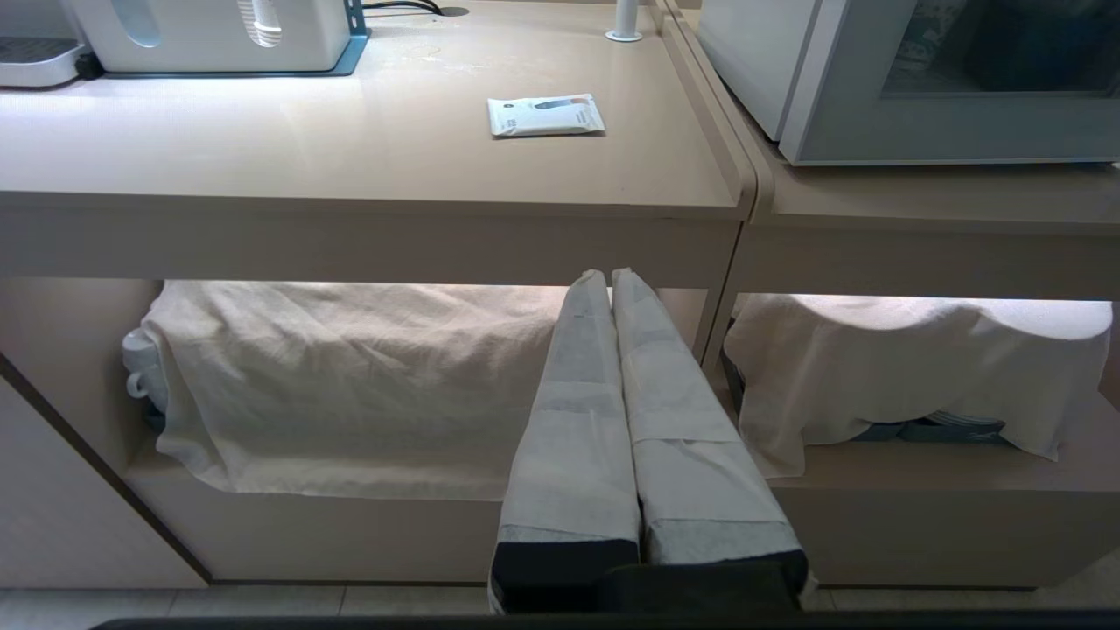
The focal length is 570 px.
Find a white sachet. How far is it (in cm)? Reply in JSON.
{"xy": [554, 115], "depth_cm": 64.9}
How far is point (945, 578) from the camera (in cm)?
112.8
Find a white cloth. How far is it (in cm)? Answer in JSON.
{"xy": [352, 388], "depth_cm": 85.5}
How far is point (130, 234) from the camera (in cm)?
54.6
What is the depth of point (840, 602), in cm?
113.7
